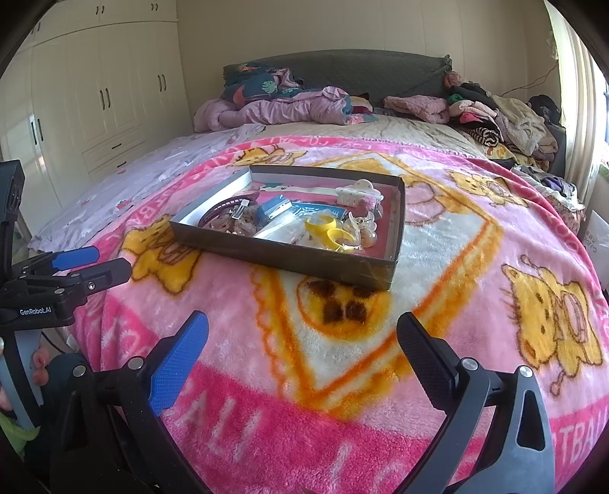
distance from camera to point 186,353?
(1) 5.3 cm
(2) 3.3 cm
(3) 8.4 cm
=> (3)
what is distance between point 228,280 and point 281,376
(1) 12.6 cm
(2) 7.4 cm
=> (1)
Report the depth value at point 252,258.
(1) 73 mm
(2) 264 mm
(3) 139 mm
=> (2)
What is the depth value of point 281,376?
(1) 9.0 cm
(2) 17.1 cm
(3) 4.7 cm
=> (2)
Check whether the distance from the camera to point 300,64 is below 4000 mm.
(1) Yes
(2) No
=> (1)
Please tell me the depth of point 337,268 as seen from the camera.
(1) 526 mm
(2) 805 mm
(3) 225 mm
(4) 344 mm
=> (3)
